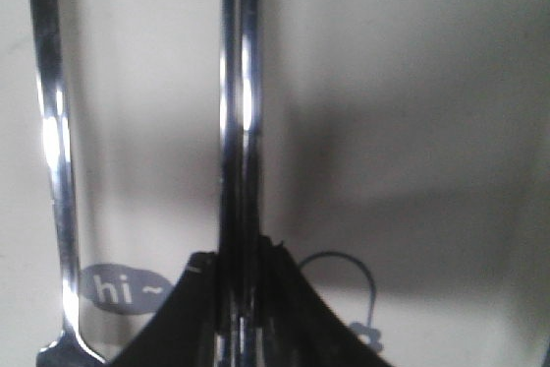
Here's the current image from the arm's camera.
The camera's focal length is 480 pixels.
Prompt: Should the TCP slide left or right to align with the silver fork near (69, 364)?
Response: Left

